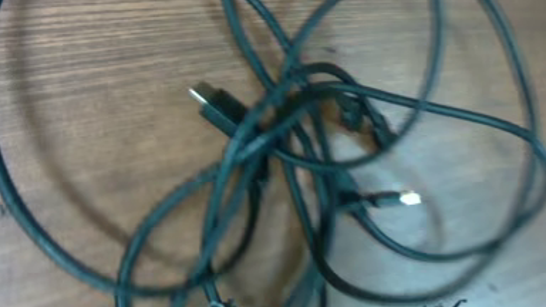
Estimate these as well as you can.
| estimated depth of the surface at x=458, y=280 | 31.2 centimeters. |
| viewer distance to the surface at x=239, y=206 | 25.4 centimeters. |
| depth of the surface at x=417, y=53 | 30.7 centimeters. |
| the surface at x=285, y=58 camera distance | 26.5 centimeters. |
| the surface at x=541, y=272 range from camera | 34.5 centimeters. |
